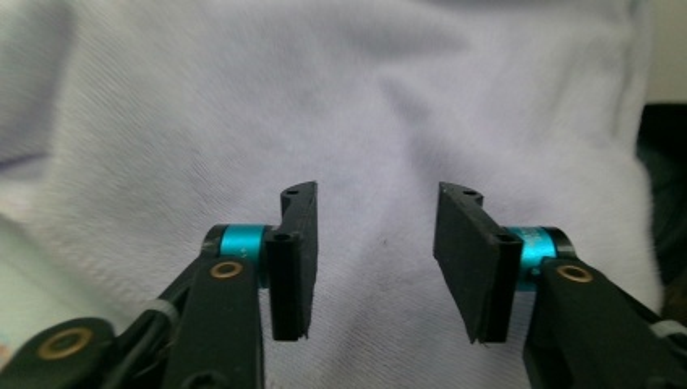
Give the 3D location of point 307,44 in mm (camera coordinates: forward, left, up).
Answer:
(171, 18, 73)

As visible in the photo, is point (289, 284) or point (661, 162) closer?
point (289, 284)

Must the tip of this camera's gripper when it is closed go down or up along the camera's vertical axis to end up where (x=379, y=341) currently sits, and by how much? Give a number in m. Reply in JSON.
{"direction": "down", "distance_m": 0.040}

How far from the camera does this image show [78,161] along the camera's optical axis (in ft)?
0.413

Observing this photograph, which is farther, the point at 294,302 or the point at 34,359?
the point at 294,302

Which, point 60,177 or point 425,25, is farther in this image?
point 425,25

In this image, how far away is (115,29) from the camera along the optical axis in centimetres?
15.6

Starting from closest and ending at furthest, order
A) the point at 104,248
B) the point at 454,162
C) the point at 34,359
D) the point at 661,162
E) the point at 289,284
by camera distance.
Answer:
the point at 34,359 < the point at 289,284 < the point at 104,248 < the point at 454,162 < the point at 661,162

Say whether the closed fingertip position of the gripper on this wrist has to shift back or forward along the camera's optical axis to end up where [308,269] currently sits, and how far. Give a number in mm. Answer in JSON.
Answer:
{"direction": "back", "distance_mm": 31}

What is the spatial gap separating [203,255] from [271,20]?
139 mm

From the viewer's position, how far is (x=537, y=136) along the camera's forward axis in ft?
0.532

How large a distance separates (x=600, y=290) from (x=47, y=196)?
0.519ft

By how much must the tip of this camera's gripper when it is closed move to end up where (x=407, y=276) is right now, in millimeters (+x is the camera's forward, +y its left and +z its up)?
(12, -13, -22)

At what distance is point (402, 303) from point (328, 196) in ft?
0.147

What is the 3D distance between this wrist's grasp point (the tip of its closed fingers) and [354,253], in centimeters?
2.0

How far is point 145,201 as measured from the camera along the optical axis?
0.404 ft

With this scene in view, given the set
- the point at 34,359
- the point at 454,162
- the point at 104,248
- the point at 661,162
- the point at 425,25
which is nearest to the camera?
the point at 34,359

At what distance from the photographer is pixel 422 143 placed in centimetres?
14.1

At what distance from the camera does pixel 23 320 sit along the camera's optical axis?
10.1cm

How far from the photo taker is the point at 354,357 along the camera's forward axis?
11.1 cm

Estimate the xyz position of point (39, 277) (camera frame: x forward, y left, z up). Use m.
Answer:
(0.107, 0.093, -0.026)

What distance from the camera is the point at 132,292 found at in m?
0.106

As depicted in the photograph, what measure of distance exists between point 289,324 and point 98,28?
0.162 m

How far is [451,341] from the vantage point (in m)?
0.118

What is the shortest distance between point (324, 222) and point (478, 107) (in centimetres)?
9.6

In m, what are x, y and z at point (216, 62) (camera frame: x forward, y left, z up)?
(0.157, 0.057, 0.059)

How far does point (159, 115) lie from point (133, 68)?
2.8 centimetres
